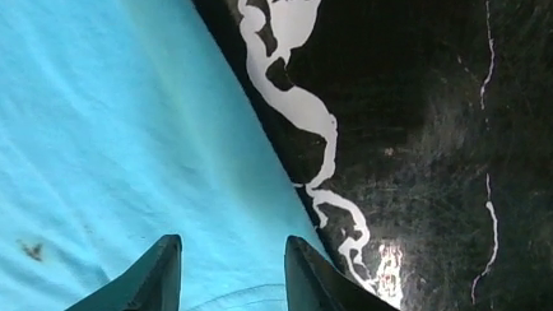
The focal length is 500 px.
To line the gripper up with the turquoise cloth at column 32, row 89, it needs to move 2.6 inches left.
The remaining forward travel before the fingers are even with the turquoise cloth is 1.9 inches.
